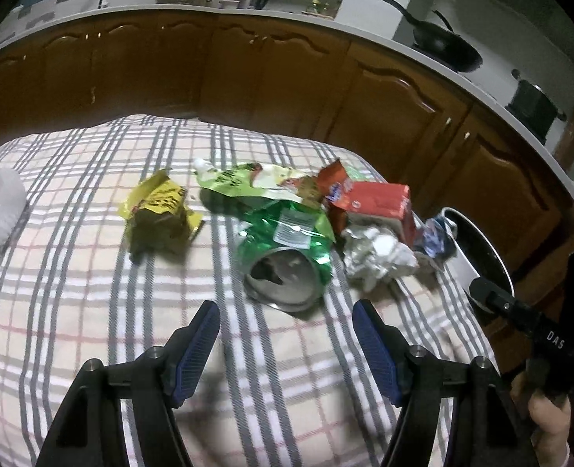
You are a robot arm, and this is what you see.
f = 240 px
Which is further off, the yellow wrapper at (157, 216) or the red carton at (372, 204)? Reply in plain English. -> The red carton sits farther back.
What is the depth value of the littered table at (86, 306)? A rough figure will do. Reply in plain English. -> Estimated at 12 centimetres.
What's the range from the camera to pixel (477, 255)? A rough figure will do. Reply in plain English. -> 38 centimetres or so.
